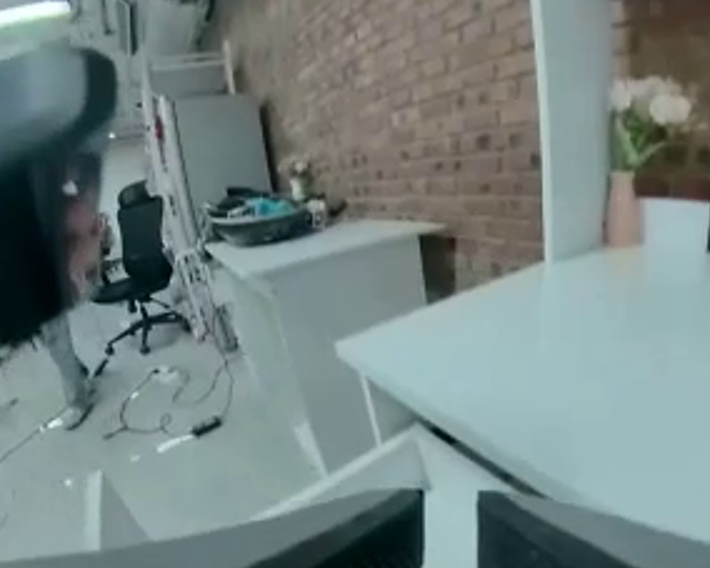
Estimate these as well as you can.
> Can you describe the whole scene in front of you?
I see an indoor room with a brick wall, white tables or counters, and flowers in a vase on the right. A basin full of items sits on a white surface further back, near a black office chair and some cables on the floor. A person is partly visible on the left, behind a blurry dark shape.
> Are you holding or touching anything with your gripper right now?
No, my gripper looks empty and doesn't appear to be touching anything.
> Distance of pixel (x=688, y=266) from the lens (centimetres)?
~43.9 cm
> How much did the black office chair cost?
I can't tell the chair's price from this photo.
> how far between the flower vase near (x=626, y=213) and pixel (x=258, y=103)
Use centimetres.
~263.8 cm
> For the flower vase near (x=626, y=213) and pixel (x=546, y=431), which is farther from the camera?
the flower vase near (x=626, y=213)
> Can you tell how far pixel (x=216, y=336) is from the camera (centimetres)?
~247.2 cm
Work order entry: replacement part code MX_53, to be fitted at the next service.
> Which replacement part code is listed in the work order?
The replacement part code is MX_53.
